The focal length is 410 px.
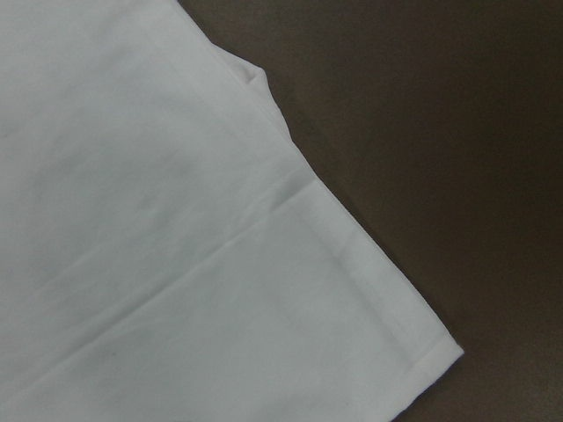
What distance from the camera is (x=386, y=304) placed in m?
0.220

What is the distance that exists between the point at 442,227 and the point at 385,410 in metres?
0.102

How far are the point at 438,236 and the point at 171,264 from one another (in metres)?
0.148

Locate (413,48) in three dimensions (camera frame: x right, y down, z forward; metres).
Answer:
(0.074, -0.092, 0.231)

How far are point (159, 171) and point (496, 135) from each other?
189mm

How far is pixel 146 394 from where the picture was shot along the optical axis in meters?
0.221

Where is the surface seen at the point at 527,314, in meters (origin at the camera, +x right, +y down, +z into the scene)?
(0.132, 0.056, 0.219)

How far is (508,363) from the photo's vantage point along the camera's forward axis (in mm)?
217

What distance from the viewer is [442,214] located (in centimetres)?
22.4

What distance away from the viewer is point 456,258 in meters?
0.222

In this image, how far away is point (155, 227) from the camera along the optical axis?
22.6 centimetres

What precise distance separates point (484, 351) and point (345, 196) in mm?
112

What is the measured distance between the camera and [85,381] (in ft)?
0.728

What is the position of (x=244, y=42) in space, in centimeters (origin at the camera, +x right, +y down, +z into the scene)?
(-2.2, -9.7, 23.5)

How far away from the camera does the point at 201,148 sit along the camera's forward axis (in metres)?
0.229

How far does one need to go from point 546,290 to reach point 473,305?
0.040m

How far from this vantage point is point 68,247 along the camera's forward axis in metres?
0.227

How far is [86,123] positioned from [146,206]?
0.059 m
